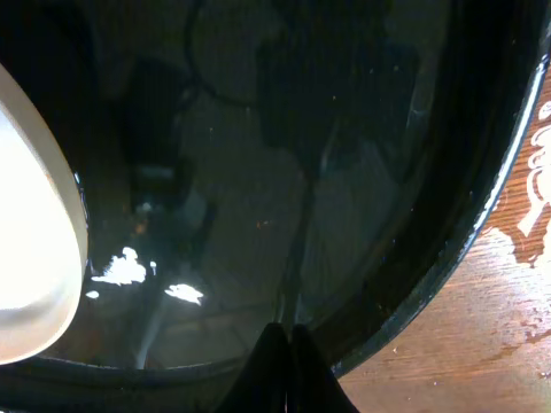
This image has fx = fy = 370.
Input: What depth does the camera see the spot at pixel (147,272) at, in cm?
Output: Approximately 16.6 cm.
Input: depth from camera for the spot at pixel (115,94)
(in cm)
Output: 12.5 cm.
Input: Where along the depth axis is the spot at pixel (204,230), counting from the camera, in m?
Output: The camera is 0.150 m from the spot at pixel (204,230).
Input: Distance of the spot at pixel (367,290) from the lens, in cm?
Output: 14.6 cm.
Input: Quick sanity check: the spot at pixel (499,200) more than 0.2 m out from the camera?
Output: no
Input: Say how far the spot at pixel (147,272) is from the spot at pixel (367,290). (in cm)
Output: Close to 9.5 cm.
